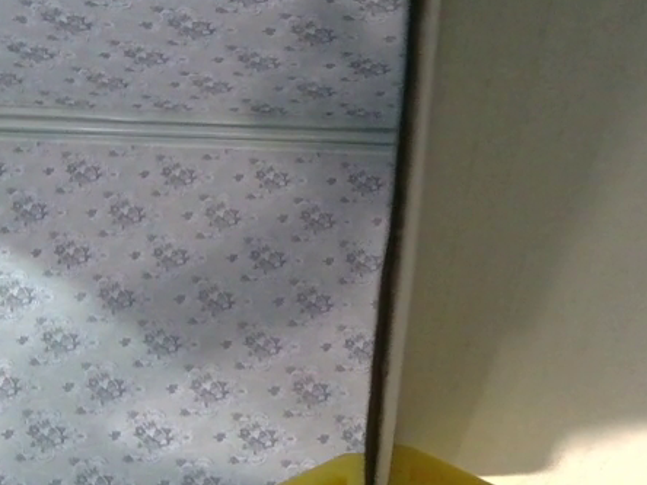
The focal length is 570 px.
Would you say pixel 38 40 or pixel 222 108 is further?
pixel 222 108

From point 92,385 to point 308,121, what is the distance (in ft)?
1.482

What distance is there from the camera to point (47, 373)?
0.742 meters

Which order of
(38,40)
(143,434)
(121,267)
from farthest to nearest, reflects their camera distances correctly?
1. (121,267)
2. (143,434)
3. (38,40)

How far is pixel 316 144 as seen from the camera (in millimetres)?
827

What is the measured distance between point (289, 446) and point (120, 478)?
208mm

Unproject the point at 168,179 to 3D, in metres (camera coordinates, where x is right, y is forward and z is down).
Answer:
(-0.214, 0.815, -0.086)

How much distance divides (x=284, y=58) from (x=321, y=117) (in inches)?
5.58

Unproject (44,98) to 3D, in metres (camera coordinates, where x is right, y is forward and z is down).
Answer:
(-0.368, 0.790, -0.191)

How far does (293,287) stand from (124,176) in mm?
284

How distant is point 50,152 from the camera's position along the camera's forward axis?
82.9 centimetres

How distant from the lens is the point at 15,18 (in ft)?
2.077

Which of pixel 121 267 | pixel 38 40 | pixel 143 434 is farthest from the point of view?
pixel 121 267

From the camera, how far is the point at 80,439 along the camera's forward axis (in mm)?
717

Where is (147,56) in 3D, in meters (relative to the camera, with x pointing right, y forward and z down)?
(-0.203, 0.688, -0.217)

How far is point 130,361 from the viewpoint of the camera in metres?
0.744

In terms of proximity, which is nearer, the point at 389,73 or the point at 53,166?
the point at 389,73

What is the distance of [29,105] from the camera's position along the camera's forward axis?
813 millimetres

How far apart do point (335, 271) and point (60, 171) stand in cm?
40.8

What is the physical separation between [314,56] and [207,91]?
0.165 meters

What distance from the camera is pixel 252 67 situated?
0.697 m

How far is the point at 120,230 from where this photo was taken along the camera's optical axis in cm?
79.5
